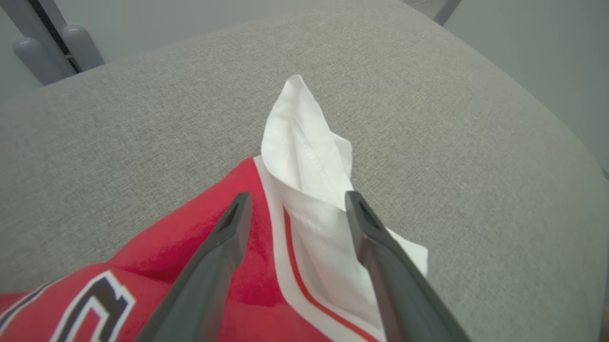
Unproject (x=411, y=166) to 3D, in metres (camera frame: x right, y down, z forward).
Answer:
(0.090, 0.001, 0.194)

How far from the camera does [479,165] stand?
21.7 cm

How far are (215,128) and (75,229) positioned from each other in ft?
0.326

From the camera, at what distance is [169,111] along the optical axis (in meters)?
0.177

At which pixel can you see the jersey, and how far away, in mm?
(190,233), 106 mm

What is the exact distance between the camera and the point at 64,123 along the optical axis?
0.159 meters

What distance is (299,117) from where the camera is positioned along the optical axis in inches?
4.92

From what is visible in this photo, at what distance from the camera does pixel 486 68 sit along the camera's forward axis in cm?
34.3

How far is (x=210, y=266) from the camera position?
0.222ft

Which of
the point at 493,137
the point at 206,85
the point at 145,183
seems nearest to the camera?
the point at 145,183

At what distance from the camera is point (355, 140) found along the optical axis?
0.195 meters

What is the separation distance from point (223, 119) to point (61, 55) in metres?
0.465

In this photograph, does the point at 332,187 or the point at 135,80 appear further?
the point at 135,80

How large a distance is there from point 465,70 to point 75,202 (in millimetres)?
429

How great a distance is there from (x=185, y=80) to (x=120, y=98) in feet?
0.169

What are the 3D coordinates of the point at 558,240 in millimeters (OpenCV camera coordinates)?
(234, 68, 202)

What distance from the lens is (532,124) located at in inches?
11.38

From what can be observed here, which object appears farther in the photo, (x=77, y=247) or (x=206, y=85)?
(x=206, y=85)
